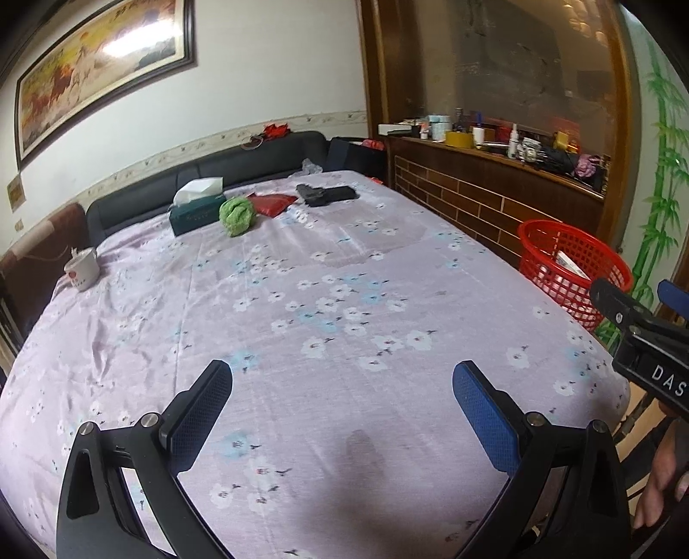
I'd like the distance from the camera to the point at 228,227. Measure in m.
About 0.451 m
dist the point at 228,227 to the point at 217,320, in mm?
About 246 mm
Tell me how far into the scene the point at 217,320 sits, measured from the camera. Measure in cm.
About 26.9 cm
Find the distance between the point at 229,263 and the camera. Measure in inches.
About 14.6 in
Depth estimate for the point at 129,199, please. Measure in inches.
About 47.8 in
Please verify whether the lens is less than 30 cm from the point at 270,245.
No
